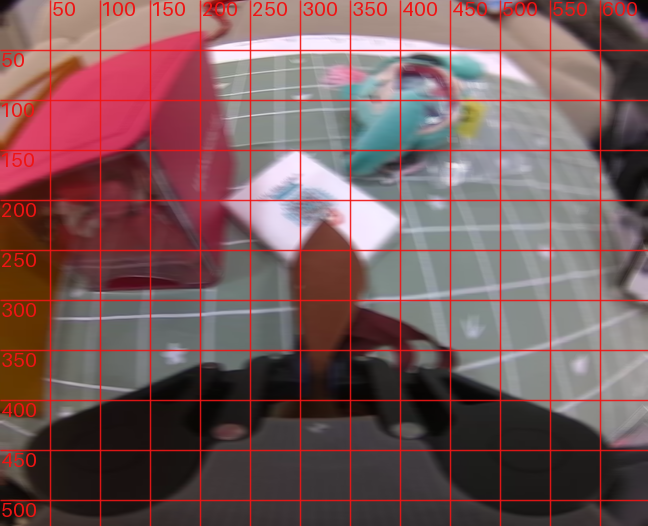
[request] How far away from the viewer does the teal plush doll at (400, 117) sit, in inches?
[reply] roughly 7.2 in
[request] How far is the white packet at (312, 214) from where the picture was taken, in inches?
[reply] roughly 7.4 in
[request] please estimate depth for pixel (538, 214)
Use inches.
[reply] roughly 8.5 in
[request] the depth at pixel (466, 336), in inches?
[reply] roughly 6.8 in
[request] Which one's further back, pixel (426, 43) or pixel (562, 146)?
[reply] pixel (426, 43)
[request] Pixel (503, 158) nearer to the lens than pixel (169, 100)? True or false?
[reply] false
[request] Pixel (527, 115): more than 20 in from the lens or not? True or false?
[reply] false
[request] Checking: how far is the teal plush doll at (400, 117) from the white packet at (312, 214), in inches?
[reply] roughly 3.6 in
